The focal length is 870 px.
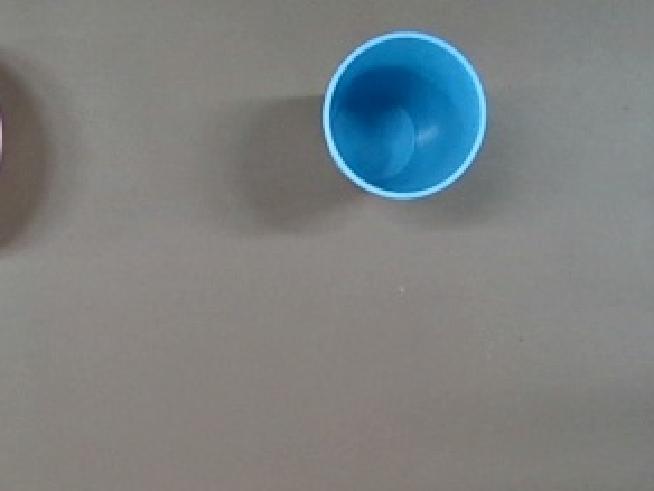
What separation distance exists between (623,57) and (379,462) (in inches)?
11.77

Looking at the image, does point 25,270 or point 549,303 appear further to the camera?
point 549,303

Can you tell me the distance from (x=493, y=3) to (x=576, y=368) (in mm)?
237

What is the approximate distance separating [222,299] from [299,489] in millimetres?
135

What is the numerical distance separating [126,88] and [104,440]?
0.23m

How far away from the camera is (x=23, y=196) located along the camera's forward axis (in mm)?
540

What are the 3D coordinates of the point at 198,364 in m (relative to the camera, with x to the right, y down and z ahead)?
(-0.084, 0.077, 0.552)

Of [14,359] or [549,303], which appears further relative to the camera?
[549,303]

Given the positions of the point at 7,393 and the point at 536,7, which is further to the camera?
the point at 536,7

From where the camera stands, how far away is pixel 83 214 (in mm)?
544

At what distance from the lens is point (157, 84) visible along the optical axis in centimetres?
54.9

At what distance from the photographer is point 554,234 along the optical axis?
0.57m

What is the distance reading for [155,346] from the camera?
54.9cm

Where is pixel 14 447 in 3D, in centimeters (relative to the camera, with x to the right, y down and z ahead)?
(-20.4, 13.1, 53.9)

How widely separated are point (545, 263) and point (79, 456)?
32.6 centimetres

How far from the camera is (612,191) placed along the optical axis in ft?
1.90

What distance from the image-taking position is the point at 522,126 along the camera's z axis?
57.3cm

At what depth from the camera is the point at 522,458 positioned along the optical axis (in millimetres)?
574

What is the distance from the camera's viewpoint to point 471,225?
0.57m

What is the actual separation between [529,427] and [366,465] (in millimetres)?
110

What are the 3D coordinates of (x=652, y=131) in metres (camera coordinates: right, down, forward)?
(0.204, -0.070, 0.581)
